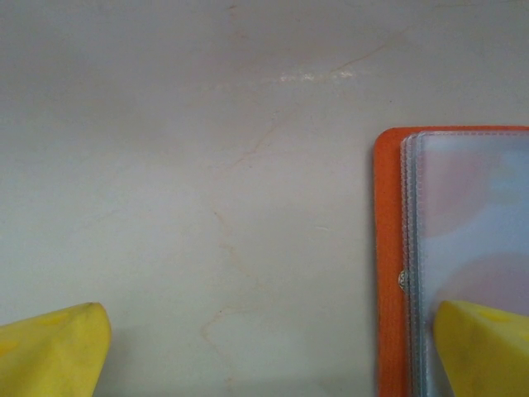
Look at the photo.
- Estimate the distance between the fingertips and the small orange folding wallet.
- About 75 millimeters
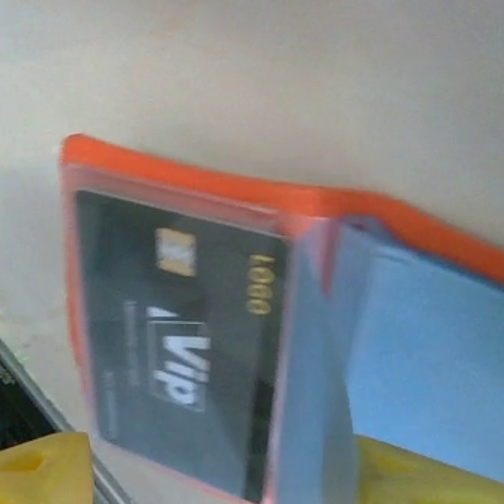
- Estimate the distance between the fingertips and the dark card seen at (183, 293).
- About 50 millimeters
